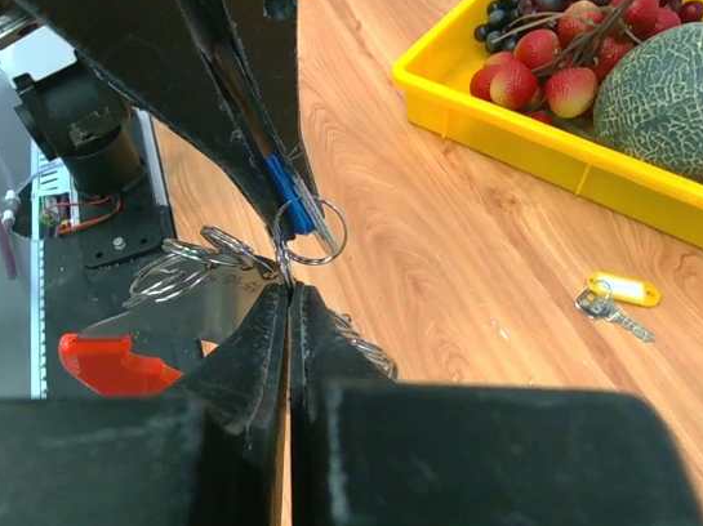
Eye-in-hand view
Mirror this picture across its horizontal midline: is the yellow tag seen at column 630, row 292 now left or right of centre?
Right

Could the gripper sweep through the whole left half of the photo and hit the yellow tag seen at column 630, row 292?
No

